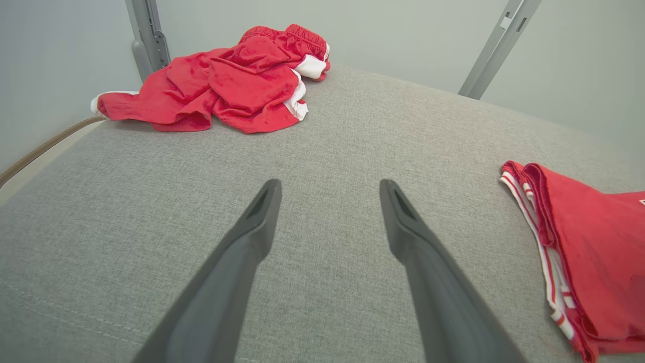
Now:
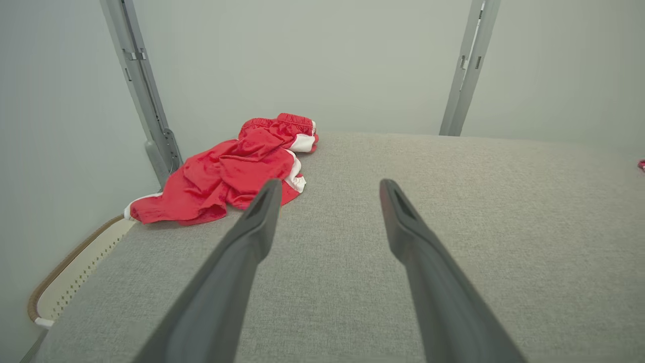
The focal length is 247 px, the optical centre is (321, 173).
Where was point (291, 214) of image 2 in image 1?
[285, 141]
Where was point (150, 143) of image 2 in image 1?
[138, 43]
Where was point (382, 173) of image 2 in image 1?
[395, 119]
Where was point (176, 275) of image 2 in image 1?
[141, 183]
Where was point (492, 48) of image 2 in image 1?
[542, 11]
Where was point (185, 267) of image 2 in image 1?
[152, 176]
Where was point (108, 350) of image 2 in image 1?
[49, 253]
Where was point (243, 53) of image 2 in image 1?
out of view
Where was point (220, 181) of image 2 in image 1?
[208, 88]
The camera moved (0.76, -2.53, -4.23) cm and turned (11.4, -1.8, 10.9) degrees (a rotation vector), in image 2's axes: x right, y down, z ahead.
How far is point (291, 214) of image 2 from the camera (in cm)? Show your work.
In image 1: (285, 141)
Lens distortion: small
Without the rotation = (285, 141) rotated by (-11.4, 1.8, -10.9) degrees = (292, 197)
Parallax in y = 197 - 214 = -17 px
Pixels from centre = 197 - 173 = 24 px
Depth = (focal length * move down - pixels from centre * move ahead) / parallax = (247 * (-2.53) - 24 * (-4.23)) / (-17) = (-624.91 - (-101.52)) / (-17) = -523.39 / (-17) = 30.8 cm
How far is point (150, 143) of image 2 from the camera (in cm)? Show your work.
In image 1: (138, 43)
Lens distortion: too large to triangulate
Depth by eye ~ 75.9 cm
